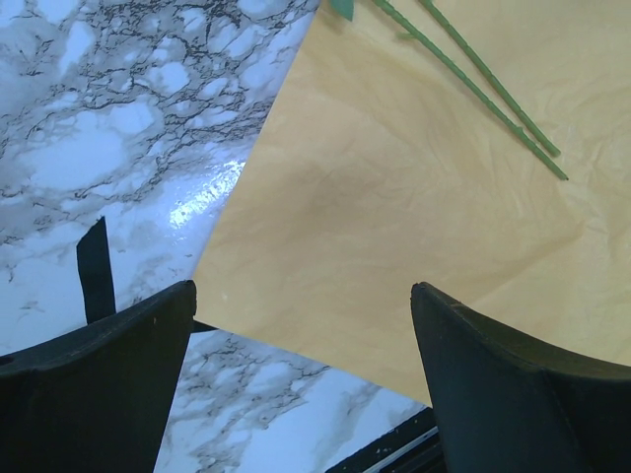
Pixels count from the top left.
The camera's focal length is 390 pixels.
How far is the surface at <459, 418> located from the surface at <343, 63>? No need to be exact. The distance separating the surface at <459, 418> and the surface at <343, 63> is roughly 26cm.
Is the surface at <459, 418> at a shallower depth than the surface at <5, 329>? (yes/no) yes
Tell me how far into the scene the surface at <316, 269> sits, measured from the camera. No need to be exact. Relative to the camera, the surface at <316, 269> sits at a depth of 31cm.
